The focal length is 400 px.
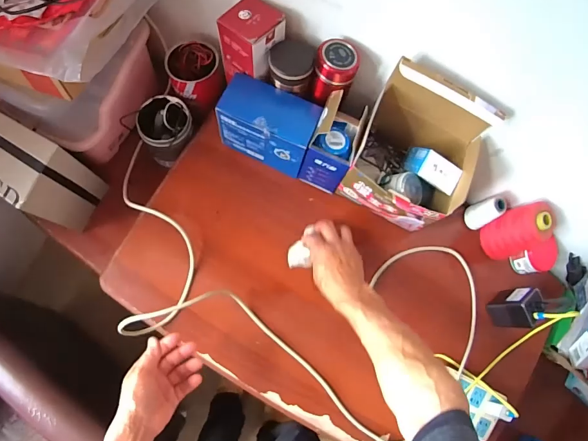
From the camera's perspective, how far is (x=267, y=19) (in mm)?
529

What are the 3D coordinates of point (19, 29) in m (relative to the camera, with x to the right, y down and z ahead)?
(-0.398, -0.296, 0.442)

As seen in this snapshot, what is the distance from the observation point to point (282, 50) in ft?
1.881

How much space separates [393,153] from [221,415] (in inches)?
31.85

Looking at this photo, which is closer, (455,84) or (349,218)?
(455,84)

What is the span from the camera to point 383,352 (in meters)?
0.473

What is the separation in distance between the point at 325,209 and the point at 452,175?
246 mm

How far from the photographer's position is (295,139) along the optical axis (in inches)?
23.42

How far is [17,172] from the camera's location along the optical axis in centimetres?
53.7

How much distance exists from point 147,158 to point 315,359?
53.3cm

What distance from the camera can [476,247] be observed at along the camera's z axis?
2.422 ft

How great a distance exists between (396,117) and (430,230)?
229 millimetres

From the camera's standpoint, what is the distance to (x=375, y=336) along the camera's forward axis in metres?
0.492

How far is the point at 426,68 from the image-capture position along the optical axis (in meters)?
0.485

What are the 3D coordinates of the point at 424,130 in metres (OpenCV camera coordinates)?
(0.228, -0.144, 0.638)

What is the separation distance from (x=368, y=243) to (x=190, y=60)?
0.476m

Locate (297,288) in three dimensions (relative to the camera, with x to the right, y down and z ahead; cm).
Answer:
(0.8, 11.4, 66.6)

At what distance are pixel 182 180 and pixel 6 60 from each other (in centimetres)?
38.7

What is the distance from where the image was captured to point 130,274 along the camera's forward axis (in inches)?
25.55

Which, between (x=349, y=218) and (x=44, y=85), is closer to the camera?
(x=44, y=85)
